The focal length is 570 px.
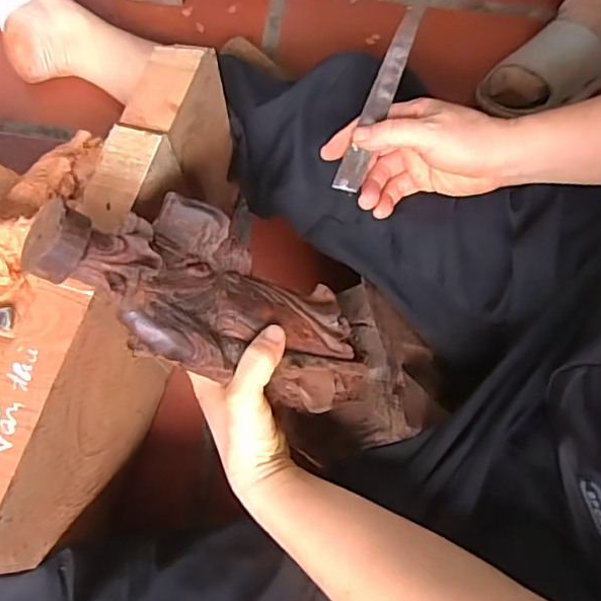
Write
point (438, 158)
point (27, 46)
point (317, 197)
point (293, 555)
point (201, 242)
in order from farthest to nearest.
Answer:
point (27, 46)
point (317, 197)
point (438, 158)
point (201, 242)
point (293, 555)

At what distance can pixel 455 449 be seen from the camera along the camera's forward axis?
39.0 cm

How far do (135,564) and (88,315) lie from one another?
0.593 ft

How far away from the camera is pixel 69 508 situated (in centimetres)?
42.2

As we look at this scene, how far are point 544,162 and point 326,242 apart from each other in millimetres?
183

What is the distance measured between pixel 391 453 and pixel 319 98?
31.5 centimetres

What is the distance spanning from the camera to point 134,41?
0.65m

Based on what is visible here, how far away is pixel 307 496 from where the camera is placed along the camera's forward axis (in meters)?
0.36

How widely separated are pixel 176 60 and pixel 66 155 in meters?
0.13

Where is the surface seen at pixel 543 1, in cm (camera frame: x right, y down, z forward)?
(31.6, -38.9, 79.1)

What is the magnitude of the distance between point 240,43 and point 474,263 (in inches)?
16.00

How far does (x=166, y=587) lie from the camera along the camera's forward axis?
373 millimetres

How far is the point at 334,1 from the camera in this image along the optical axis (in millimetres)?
765

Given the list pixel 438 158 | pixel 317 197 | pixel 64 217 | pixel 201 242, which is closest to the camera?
pixel 64 217

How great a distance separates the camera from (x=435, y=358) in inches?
19.90

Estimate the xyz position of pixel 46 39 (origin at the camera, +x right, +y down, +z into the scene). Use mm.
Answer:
(-288, -292, 646)

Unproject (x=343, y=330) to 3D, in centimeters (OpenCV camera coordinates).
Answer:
(3.2, 2.5, 44.2)

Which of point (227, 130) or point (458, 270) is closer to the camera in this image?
point (458, 270)

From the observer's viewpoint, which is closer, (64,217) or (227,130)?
(64,217)

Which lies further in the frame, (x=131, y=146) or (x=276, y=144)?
(x=276, y=144)

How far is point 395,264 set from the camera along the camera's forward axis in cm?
49.9

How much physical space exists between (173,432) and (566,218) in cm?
39.7

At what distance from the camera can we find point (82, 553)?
422mm
